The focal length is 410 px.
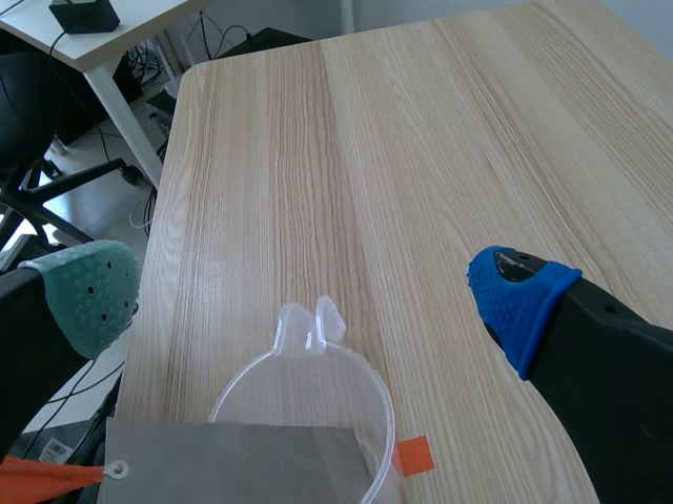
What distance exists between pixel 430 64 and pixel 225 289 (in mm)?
381

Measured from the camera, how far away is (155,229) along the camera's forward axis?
1.340 ft

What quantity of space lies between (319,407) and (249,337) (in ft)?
0.27

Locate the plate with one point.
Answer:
(232, 461)

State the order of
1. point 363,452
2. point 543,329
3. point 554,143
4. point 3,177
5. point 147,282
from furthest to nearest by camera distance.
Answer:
point 3,177
point 554,143
point 147,282
point 363,452
point 543,329

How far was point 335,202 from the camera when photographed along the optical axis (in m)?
0.40

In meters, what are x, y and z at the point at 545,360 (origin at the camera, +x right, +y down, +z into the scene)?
(0.045, 0.025, 0.091)

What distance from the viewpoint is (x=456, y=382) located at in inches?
11.25

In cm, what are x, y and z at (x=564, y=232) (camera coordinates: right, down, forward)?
(18.8, -1.5, 34.7)

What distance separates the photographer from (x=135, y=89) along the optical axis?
6.236 feet

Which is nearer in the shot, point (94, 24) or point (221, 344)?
point (221, 344)

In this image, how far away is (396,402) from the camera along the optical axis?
0.928 ft

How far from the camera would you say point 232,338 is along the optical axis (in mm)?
328

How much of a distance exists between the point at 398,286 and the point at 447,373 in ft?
0.26

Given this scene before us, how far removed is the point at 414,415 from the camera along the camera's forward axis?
27.7cm

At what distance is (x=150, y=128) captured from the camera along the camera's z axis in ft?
3.97

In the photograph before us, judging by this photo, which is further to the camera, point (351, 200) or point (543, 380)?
point (351, 200)

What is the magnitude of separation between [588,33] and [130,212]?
1.44 m
